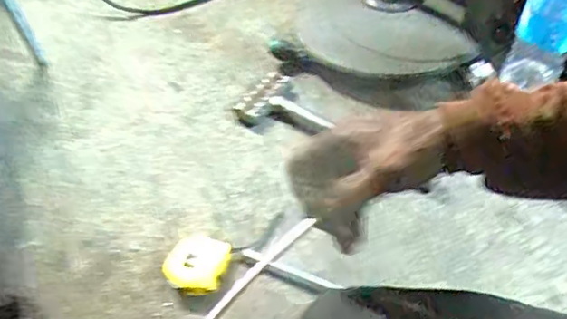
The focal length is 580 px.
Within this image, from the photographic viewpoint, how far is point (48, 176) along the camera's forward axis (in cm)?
86.4

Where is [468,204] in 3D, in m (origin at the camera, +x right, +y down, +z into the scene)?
(0.254, 0.062, 0.791)

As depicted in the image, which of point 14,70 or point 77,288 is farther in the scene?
point 14,70

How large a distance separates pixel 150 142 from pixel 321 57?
301mm

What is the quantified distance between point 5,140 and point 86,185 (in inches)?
5.84

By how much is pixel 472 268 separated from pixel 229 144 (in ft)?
1.291

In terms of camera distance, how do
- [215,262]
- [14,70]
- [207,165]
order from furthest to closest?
[14,70], [207,165], [215,262]

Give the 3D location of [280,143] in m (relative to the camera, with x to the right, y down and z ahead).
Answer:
(-0.005, -0.024, 0.878)

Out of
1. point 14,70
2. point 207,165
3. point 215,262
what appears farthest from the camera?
point 14,70

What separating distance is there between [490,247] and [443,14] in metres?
0.404

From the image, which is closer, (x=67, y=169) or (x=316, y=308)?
(x=316, y=308)

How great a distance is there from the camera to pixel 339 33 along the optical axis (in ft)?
3.031

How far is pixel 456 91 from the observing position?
937 mm

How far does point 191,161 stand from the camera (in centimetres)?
87.3

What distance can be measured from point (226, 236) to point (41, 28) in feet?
1.965

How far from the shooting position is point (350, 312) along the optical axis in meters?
0.448

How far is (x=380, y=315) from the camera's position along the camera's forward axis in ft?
1.445

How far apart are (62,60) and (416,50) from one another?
609 mm

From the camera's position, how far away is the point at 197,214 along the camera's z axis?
820 mm

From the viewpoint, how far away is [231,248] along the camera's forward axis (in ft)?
2.469

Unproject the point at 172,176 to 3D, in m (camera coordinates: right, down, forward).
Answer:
(-0.165, 0.025, 0.855)

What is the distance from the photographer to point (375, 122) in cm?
91.7

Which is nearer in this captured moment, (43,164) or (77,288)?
(77,288)
